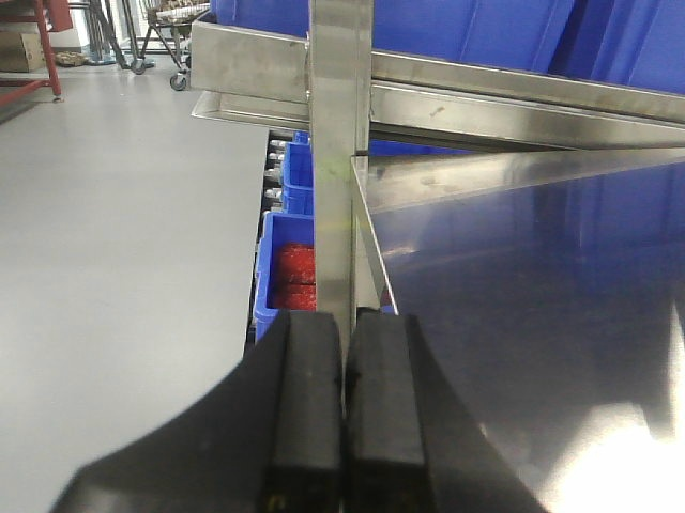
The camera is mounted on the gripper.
<question>How far does point [496, 148] lie from the point of view of this shot? A rough figure will do.</question>
<answer>62 cm</answer>
<question>Is it the case that point [583, 316] lies farther from the camera than the steel rack post near [339, 160]?</question>
<answer>nope</answer>
<question>Along the viewing direction, how far away is point [90, 220]? A rough figure will do.</question>
<answer>190 cm</answer>
<question>Estimate the distance that separates point [66, 434] and point [218, 392]. A rough figure will do.</question>
<answer>124 cm</answer>
<question>Judge whether point [289, 480] lies more than 3.7 cm away from the camera.</question>
<answer>yep</answer>
<question>How far from the camera would you say point [66, 434] is? A rough figure will do.</question>
<answer>113 cm</answer>
